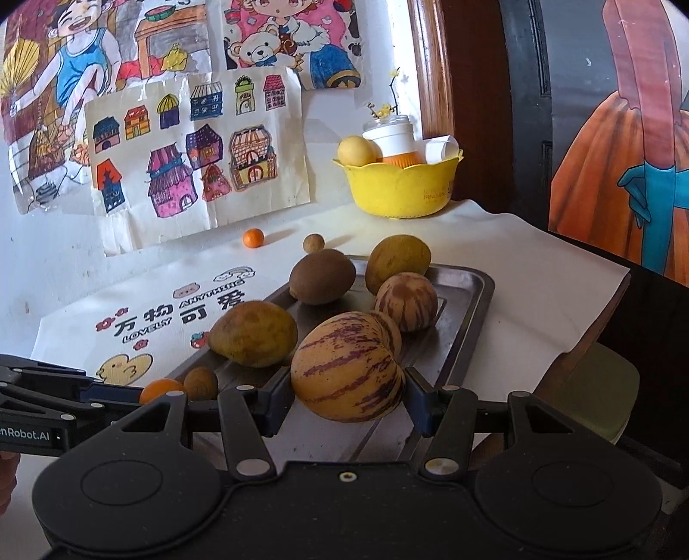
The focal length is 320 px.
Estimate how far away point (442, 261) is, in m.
0.367
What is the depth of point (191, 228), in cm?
46.2
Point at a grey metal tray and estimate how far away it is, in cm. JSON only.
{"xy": [441, 350], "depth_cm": 23.4}
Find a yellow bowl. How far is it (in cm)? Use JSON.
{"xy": [388, 191], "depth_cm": 45.3}
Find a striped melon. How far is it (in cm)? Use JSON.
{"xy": [345, 372], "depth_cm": 11.9}
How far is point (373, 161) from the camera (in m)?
0.453
